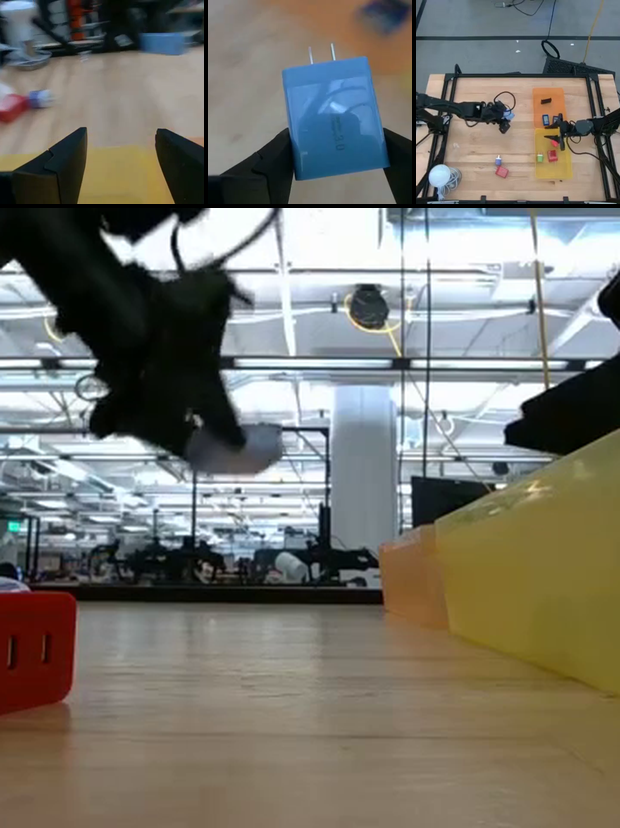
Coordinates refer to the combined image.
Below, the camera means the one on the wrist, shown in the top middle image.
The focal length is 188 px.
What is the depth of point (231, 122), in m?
0.208
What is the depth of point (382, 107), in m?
0.243
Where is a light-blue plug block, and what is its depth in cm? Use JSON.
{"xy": [333, 120], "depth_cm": 9.0}
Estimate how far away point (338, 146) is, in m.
0.088
